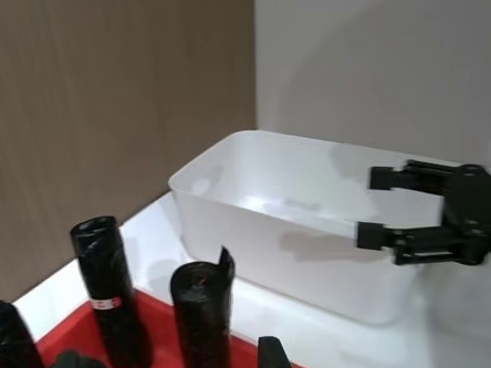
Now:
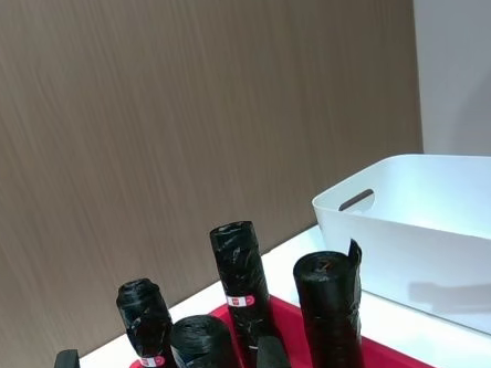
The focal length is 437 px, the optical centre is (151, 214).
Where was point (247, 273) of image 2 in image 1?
[113, 276]
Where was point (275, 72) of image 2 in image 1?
[129, 35]
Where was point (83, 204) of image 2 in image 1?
out of view
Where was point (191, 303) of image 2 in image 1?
[44, 289]
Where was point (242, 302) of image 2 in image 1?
[108, 304]
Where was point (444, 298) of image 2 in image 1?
[286, 279]
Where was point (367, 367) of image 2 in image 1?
[231, 362]
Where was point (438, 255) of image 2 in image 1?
[286, 243]
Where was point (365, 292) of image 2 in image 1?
hidden
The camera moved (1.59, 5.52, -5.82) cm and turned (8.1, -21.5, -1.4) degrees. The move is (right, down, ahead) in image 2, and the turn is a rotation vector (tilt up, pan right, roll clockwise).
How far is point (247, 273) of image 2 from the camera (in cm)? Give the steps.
Match in image 1: (113, 276)
Lens distortion: small
With the camera's turn undone = (113, 276) rotated by (-8.1, 21.5, 1.4) degrees = (280, 346)
Disparity in y = 346 - 273 = 73 px
Pixels from centre = 346 - 214 = 132 px
Depth = (focal length × move down - pixels from centre × move ahead) / disparity = (437 × 5.52 - 132 × (-5.82)) / 73 = (2412.24 - (-768.24)) / 73 = 3180.48 / 73 = 43.6 cm
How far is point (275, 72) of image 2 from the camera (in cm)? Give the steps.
Match in image 1: (129, 35)
Lens distortion: small
With the camera's turn undone = (129, 35) rotated by (-8.1, 21.5, 1.4) degrees = (299, 98)
Disparity in y = 98 - 72 = 26 px
Pixels from centre = 98 - 214 = -116 px
Depth = (focal length × move down - pixels from centre × move ahead) / disparity = (437 × 5.52 - (-116) × (-5.82)) / 26 = (2412.24 - 675.12) / 26 = 1737.12 / 26 = 66.8 cm
